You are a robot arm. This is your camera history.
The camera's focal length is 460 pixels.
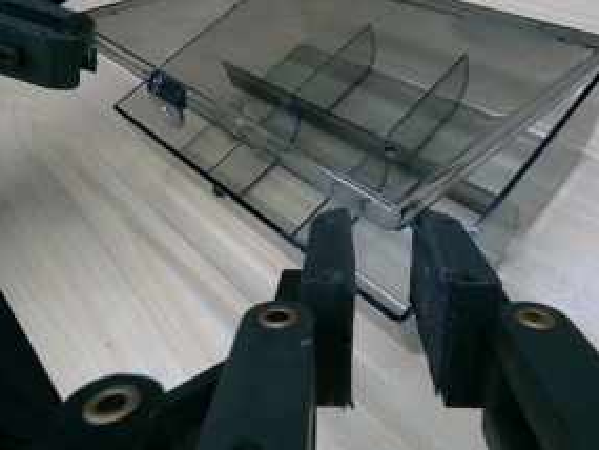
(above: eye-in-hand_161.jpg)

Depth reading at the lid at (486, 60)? 192 millimetres.
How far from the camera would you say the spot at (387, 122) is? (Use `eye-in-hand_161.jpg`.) 225 millimetres.
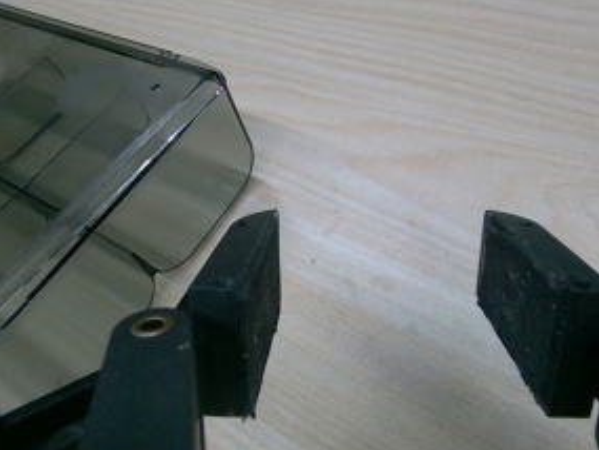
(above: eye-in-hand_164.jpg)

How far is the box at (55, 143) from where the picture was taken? 228 millimetres.
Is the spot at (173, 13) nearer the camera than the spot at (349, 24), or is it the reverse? The spot at (349, 24).
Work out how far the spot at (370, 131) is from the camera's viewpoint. 189 millimetres.
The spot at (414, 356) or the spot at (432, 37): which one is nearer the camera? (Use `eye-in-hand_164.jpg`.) The spot at (414, 356).
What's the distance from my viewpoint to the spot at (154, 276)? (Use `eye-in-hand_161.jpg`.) 224 millimetres.
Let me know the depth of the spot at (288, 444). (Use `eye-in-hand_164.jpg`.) 133 millimetres.
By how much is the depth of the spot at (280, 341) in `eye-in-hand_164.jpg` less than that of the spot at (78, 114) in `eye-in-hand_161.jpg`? 176 millimetres.
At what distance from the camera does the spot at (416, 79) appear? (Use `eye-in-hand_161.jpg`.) 233 millimetres.
